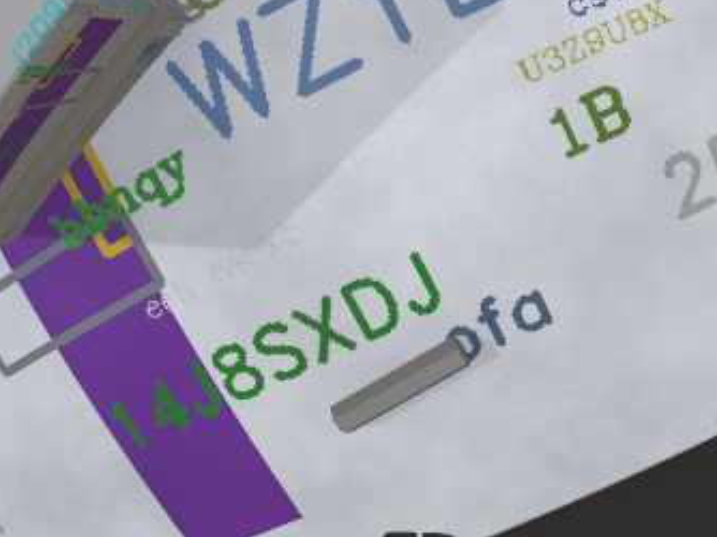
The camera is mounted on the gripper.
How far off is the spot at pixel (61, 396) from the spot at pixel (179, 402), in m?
0.040 m
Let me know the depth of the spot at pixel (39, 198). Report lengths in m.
0.200 m
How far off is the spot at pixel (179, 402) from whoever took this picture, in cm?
21.9 cm
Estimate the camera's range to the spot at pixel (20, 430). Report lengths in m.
0.228 m
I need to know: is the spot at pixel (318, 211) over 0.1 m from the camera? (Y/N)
Y
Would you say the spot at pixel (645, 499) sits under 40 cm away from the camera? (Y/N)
Y
